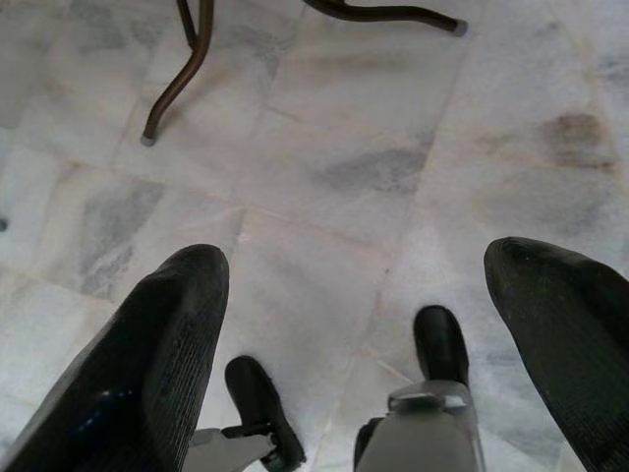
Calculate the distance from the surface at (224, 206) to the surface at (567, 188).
Somewhere around 58.0 cm.
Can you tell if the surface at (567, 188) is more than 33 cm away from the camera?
yes
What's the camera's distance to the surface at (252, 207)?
It's 73.0 cm away.
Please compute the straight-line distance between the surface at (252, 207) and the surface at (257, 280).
It's about 13.4 cm.
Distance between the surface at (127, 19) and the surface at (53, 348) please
Around 72.4 cm, point to point.
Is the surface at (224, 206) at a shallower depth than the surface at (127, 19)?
yes
